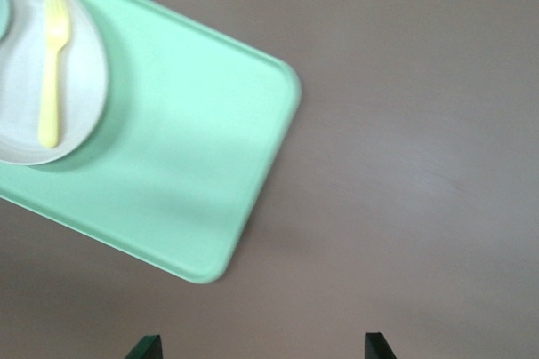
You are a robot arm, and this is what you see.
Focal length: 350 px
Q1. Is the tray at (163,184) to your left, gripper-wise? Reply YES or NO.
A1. YES.

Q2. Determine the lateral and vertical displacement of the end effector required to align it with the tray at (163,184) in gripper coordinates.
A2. Left 12.7 cm, up 6.7 cm.

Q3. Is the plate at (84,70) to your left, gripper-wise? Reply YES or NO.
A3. YES.

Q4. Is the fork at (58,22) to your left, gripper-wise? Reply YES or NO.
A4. YES.

